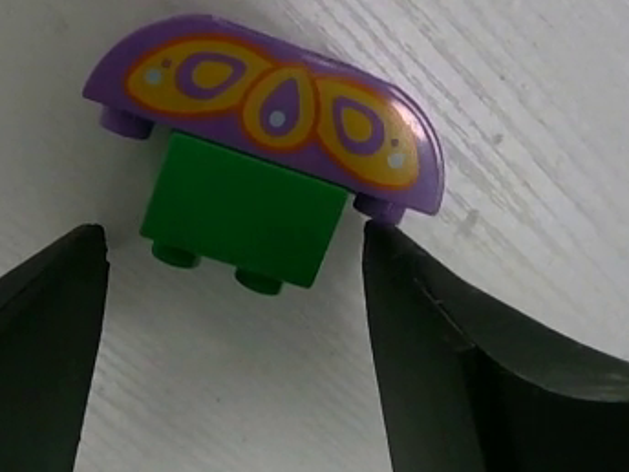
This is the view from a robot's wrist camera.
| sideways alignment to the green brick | 0.3 cm to the right. |
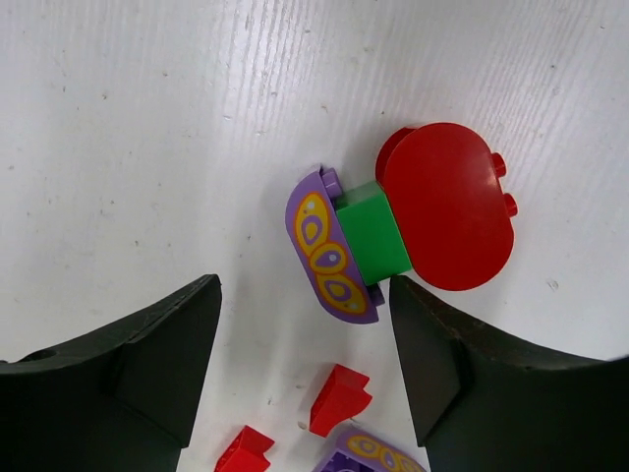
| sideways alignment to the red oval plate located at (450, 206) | 5.3 cm to the right. |
